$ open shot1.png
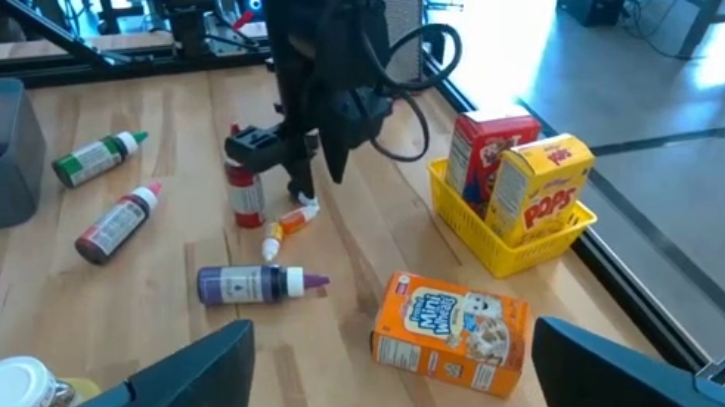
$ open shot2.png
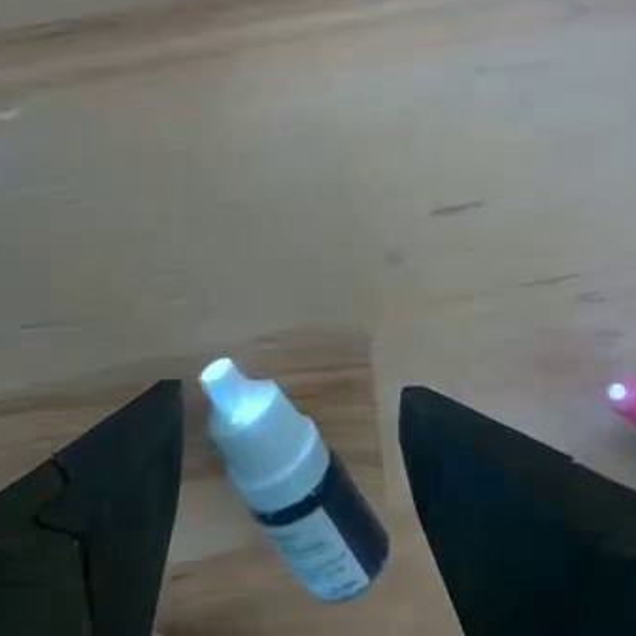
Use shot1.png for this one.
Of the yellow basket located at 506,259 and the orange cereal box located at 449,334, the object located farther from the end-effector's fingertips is the yellow basket.
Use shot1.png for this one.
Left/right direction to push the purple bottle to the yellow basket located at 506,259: right.
